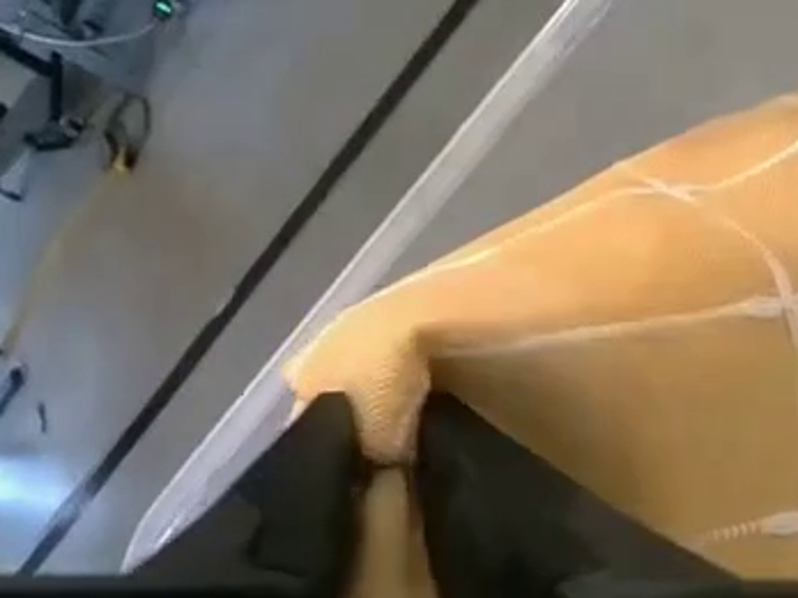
lateral move to align with the tan checked towel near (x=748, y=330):
Right by 5.6 centimetres
Up or down in image to aim the gripper at the tan checked towel:
Up
the tan checked towel ahead of fingertips along the gripper's pointing direction:
1.0 centimetres
